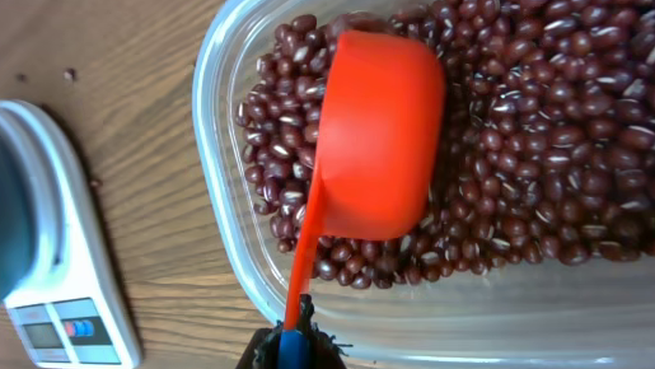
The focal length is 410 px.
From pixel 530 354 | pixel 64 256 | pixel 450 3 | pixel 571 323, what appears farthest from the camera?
pixel 64 256

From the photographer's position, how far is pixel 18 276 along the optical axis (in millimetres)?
263

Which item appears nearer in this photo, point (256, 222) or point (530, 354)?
point (530, 354)

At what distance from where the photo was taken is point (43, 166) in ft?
0.878

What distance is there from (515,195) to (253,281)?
0.275 ft

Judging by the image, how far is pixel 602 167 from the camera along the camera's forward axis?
0.368ft

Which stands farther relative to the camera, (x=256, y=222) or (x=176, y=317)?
(x=176, y=317)

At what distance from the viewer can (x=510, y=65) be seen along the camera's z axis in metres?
0.120

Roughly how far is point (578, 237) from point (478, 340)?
1.60 inches

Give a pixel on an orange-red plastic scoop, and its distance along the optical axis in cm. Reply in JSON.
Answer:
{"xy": [380, 134], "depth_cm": 10.3}

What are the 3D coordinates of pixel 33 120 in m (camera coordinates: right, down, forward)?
(-0.207, -0.045, 0.278)

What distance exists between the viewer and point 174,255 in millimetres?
261

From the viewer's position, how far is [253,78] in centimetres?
13.6

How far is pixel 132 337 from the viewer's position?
0.289 m

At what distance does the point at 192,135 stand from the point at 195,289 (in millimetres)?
98

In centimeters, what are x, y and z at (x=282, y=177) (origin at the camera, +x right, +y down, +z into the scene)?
(-1.5, -0.2, 13.3)

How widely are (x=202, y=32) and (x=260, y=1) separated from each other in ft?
0.393

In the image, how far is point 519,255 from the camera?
0.407 feet
